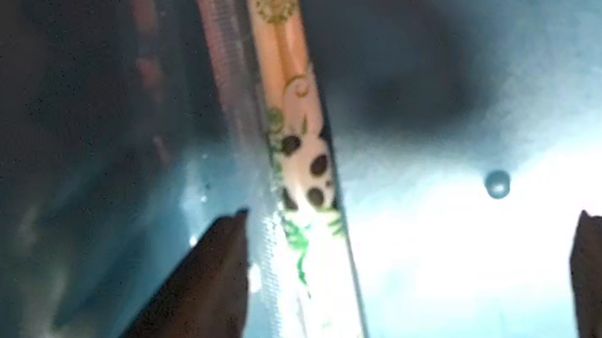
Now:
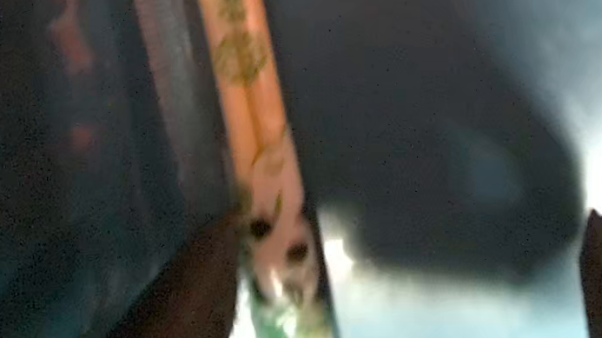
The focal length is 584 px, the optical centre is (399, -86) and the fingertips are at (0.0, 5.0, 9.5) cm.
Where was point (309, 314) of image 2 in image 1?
[328, 214]
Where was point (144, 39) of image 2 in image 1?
out of view
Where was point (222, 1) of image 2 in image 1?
out of view
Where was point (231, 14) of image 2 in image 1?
out of view
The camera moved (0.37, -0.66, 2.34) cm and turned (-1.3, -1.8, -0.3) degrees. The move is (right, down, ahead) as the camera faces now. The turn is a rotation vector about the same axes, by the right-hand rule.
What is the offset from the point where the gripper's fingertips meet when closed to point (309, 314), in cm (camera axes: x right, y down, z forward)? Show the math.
Same point in image 1: (328, 214)
Lens distortion: small
Corrected for the turn = (328, 214) rotated by (1.3, 1.8, 0.3) degrees = (346, 196)
Shift in y = 196 - 314 = -118 px
Pixels from centre = 196 - (-86) = 282 px
Depth = (focal length · move down - pixels from centre · move ahead) / shift = (584 · (-0.66) - 282 · 2.34) / (-118) = (-385.44 - 659.88) / (-118) = -1045.32 / (-118) = 8.9 cm
Right of the camera ≈ -1.4 cm
Down from the camera ≈ 5.8 cm
From the fingertips = (right, down, depth) - fingertips = (-1.4, 5.8, 8.9) - (0.0, 5.0, 9.5) = (-1.4, 0.8, -0.6) cm
Is that point where the fingertips would close? yes
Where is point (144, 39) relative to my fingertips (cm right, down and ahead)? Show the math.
Same point in image 1: out of view, so can't triangulate
Estimated depth ≈ 9.1 cm
Right of the camera = (x - centre x) · depth / focal length = (144 - 399) · 9.1 / 584 = -4.0 cm
Down from the camera = (y - centre y) · depth / focal length = (39 - (-86)) · 9.1 / 584 = 1.9 cm
From the fingertips = (right, down, depth) - fingertips = (-4.0, 1.9, 9.1) - (0.0, 5.0, 9.5) = (-4.0, -3.1, -0.4) cm
Is that point where the fingertips would close? no
